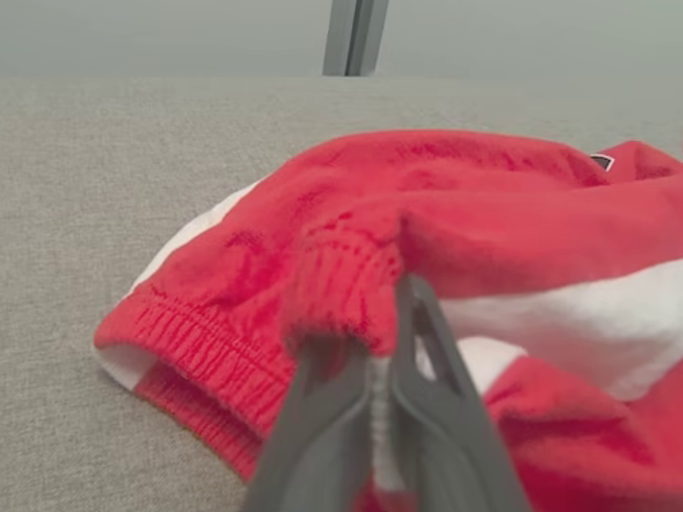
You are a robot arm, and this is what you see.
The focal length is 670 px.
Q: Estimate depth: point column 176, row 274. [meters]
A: 0.208 m
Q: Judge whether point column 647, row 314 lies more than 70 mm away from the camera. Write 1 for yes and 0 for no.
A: 1
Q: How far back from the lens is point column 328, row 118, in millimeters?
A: 381 mm
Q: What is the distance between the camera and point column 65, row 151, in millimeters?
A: 308 mm
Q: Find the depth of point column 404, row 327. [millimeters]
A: 85 mm
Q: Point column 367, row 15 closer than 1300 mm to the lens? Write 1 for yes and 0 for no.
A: 1
